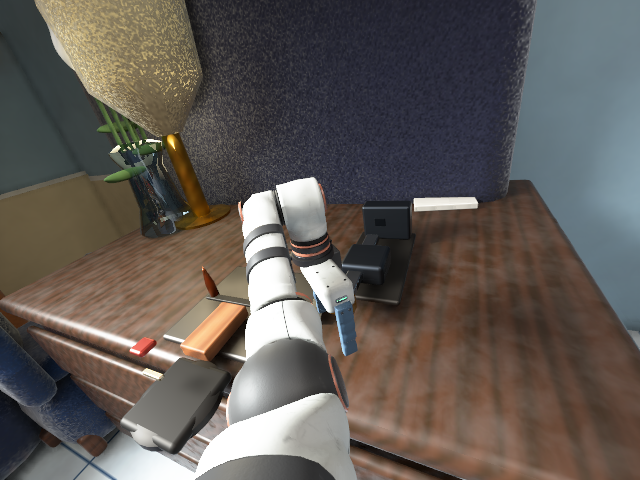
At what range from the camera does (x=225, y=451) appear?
11.9cm

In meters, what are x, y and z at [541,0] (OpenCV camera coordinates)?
(0.723, -0.781, 0.898)

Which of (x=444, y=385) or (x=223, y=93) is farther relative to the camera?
(x=223, y=93)

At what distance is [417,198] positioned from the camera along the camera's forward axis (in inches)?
40.19

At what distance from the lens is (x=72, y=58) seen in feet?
2.864

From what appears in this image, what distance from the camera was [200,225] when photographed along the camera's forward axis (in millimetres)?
1201

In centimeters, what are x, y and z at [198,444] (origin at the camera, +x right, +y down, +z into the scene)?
(-34.9, 58.8, 79.2)

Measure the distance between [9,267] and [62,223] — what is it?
445mm

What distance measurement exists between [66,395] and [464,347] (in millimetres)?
1489

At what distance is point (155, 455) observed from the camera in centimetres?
117.5

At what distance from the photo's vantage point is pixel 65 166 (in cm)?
229.3

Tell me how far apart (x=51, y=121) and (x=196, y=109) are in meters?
1.922

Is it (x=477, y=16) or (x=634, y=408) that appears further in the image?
(x=477, y=16)

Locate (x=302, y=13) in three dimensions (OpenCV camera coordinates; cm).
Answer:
(-5.6, -71.9, 87.4)

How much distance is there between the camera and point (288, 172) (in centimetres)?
118.6

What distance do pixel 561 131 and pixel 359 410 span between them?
125.1 cm

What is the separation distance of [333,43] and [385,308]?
2.739 ft

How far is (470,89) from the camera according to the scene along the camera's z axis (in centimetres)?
80.6

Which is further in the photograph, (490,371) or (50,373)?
(50,373)

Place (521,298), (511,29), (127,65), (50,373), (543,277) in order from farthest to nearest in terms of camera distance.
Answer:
1. (50,373)
2. (127,65)
3. (511,29)
4. (543,277)
5. (521,298)

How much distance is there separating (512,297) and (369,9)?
0.862 meters

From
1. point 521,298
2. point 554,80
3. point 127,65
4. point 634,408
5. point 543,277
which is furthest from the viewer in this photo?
point 554,80

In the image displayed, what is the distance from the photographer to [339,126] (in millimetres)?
1005
